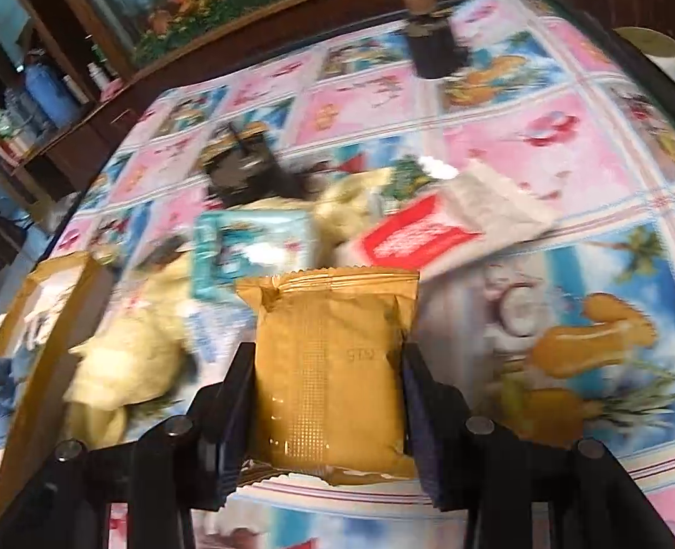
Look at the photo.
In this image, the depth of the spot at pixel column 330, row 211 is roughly 24.5 centimetres.
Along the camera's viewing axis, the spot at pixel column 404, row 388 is 10.7 centimetres out.
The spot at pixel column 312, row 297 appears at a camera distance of 12.5 centimetres.
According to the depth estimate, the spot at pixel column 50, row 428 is 24.8 centimetres from the camera.
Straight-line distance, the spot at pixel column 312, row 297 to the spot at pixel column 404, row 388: 4.2 centimetres.
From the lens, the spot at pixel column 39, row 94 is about 122.4 centimetres away.
